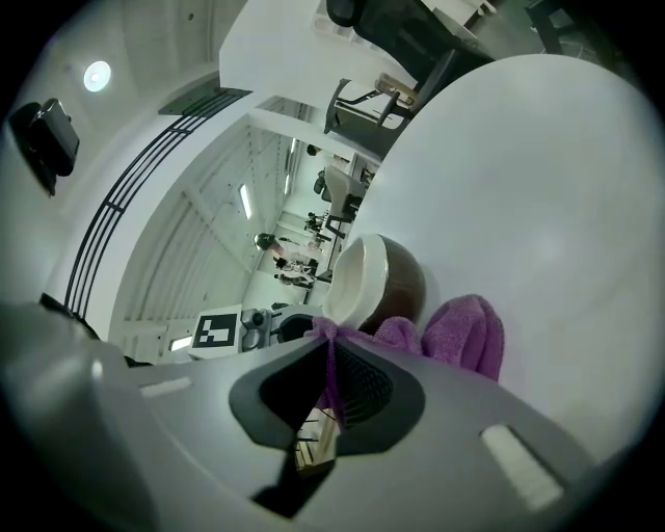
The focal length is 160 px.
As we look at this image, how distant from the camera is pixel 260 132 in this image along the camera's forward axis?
104.80 inches

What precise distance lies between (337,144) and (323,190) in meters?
1.019

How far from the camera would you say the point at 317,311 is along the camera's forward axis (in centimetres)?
21.8

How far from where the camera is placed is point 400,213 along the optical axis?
0.219 meters

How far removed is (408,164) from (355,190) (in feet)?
2.329

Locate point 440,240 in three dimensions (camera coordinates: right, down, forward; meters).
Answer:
(0.109, -0.019, 0.140)

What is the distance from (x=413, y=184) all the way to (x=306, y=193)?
5.170 meters

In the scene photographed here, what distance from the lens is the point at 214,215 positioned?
249.1 cm

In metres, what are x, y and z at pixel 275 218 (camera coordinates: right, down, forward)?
(-1.785, -1.322, 4.814)

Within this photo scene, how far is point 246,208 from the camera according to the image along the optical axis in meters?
3.472

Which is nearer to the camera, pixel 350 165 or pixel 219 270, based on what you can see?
pixel 350 165

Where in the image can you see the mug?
[374, 284]

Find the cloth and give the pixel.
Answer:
[330, 365]

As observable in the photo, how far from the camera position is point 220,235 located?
299.4 cm

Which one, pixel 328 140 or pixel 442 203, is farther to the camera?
pixel 328 140

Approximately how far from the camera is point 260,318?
199mm

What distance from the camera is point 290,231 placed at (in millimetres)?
4770

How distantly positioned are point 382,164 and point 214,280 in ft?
14.714

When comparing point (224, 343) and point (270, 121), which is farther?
point (270, 121)
